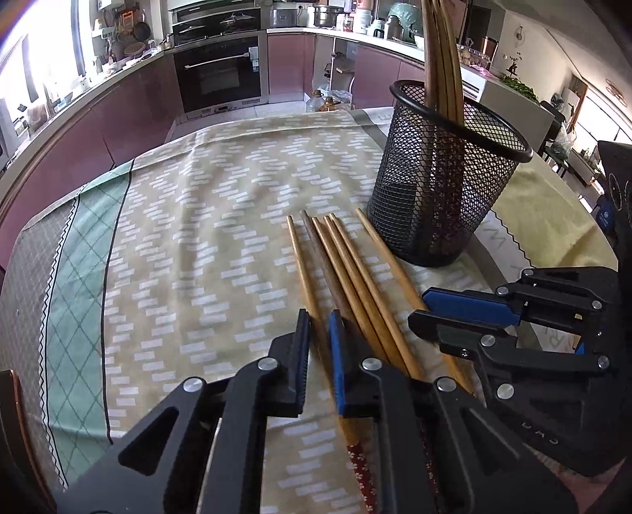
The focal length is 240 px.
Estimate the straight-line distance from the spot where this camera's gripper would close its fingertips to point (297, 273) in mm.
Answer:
32

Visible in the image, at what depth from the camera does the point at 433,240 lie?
13.8 cm

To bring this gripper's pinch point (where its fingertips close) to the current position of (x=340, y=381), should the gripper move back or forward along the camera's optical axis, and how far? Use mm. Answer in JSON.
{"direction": "back", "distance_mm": 55}

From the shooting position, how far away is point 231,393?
0.063 m

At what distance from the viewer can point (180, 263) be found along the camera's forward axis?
145mm

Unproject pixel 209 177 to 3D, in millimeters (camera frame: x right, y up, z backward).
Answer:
(-96, 70, -194)

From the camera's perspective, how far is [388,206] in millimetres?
146

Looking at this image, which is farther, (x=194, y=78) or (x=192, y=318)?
(x=194, y=78)

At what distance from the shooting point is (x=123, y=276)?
0.135 metres

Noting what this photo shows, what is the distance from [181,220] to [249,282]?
0.080 m

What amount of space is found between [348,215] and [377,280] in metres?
0.055

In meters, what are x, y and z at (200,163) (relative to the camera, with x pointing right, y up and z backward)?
(-0.113, 0.088, -0.202)

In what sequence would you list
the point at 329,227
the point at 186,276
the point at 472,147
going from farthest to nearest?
the point at 329,227, the point at 186,276, the point at 472,147

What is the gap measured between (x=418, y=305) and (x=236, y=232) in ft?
0.422

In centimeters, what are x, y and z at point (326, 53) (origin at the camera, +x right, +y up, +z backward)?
(6.4, 149.3, -133.2)

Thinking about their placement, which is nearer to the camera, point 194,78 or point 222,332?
point 222,332

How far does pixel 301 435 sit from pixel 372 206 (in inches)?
5.94

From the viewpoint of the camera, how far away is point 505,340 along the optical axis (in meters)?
0.079

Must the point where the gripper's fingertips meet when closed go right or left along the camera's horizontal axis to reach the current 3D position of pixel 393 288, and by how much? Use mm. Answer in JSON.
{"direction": "right", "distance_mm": 47}

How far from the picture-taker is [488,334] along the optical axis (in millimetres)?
89

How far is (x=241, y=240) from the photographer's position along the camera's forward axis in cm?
15.9

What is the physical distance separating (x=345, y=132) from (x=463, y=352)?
0.249m

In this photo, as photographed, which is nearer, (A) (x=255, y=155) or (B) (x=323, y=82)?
(A) (x=255, y=155)

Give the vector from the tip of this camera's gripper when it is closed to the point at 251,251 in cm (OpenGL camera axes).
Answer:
(-4.3, 3.7, -2.4)

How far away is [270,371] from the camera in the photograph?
2.98 inches

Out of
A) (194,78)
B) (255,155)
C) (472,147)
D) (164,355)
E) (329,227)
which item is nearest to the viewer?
(472,147)

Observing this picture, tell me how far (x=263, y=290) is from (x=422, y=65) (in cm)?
93.4
